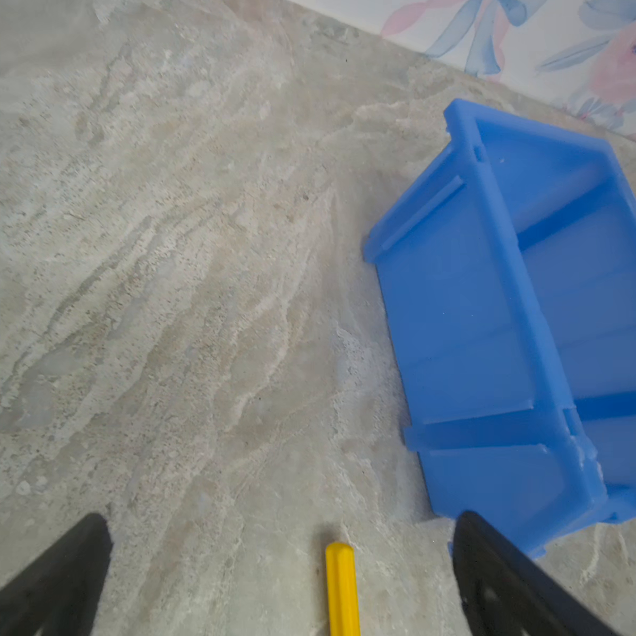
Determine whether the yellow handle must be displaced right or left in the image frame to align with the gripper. left
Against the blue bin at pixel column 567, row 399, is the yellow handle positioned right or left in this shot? left
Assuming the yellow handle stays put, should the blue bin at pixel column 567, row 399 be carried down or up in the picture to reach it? down
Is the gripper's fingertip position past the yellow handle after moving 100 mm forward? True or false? true
